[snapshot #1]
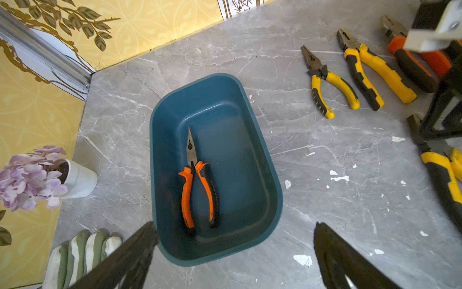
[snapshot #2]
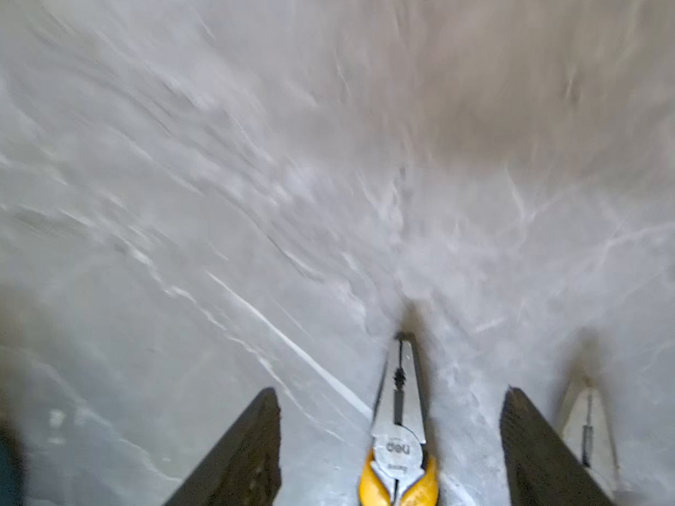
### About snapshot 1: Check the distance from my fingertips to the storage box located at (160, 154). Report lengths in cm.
Around 20.1 cm

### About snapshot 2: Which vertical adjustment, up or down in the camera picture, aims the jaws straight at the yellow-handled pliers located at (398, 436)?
Down

